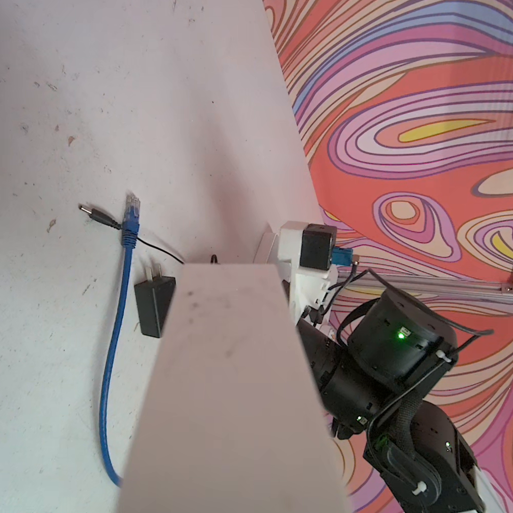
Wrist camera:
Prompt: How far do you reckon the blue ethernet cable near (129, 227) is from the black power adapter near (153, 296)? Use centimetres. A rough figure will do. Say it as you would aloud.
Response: Six centimetres.

